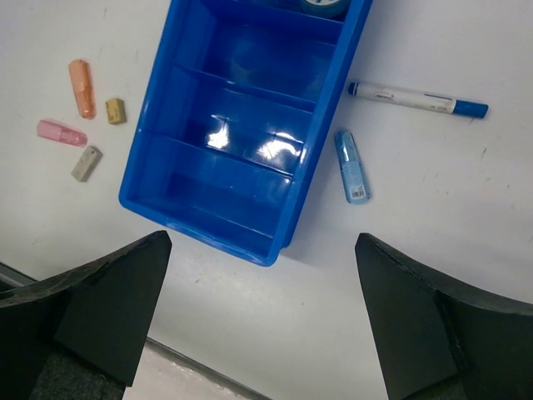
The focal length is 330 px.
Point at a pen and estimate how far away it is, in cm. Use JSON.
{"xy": [408, 97], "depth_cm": 35.9}
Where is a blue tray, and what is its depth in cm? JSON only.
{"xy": [237, 196], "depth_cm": 42.0}
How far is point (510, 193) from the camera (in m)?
0.342
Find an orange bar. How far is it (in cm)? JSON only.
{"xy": [78, 68], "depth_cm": 47.0}
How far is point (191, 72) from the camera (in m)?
0.380
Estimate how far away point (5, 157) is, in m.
0.531
